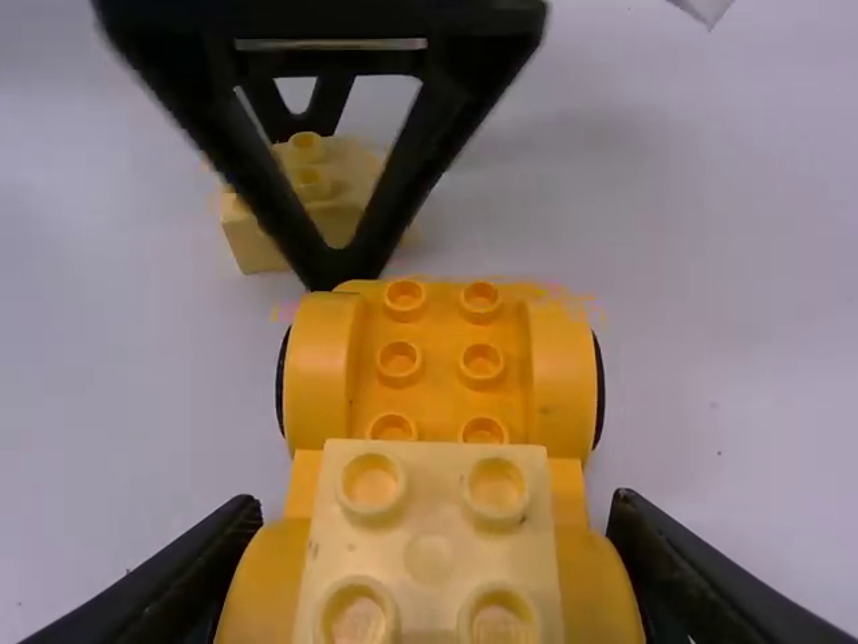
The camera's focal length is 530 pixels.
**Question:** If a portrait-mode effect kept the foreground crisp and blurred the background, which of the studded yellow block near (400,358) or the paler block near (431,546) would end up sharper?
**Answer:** the paler block

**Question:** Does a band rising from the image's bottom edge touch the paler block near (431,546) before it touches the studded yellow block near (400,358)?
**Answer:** yes

